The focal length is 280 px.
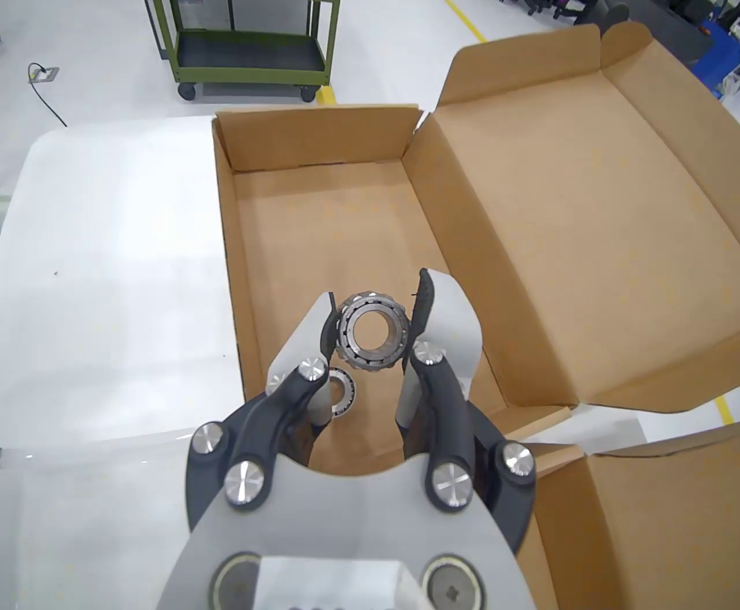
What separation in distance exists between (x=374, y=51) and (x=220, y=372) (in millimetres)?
1830

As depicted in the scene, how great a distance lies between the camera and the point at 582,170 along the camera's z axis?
9.22 inches

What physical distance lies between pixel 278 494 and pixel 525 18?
3.403 meters

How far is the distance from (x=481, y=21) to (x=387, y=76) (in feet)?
4.142

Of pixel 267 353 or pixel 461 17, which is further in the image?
pixel 461 17

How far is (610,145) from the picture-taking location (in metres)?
0.239

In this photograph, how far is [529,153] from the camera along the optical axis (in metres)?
0.248

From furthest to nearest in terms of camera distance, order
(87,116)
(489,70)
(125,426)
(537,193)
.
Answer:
(87,116) → (489,70) → (537,193) → (125,426)

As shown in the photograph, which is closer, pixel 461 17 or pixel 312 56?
pixel 312 56

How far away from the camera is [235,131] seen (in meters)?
0.251

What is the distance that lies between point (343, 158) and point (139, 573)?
0.388 meters

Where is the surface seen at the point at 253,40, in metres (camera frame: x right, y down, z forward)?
(-0.461, -1.094, 1.132)

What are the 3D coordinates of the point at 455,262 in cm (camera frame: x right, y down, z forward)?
(9.3, -2.9, 26.9)

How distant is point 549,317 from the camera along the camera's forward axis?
0.651 ft

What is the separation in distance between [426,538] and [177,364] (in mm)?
229

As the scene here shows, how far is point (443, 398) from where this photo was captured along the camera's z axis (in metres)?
0.072

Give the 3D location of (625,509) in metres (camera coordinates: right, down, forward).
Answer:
(0.158, 0.130, 0.143)

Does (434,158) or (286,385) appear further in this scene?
(434,158)

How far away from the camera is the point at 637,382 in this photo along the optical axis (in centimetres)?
17.5

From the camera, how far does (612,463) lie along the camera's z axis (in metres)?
0.152

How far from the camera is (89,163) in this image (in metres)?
0.274

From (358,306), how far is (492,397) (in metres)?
0.180

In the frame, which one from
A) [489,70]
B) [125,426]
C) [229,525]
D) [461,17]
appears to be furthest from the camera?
[461,17]
